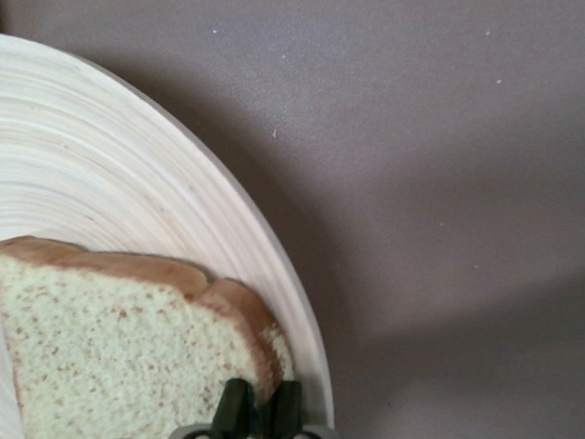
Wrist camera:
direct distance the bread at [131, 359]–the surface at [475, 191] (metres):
0.146
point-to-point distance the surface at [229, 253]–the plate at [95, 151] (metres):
0.065
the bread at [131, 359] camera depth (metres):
0.169
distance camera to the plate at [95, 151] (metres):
0.172
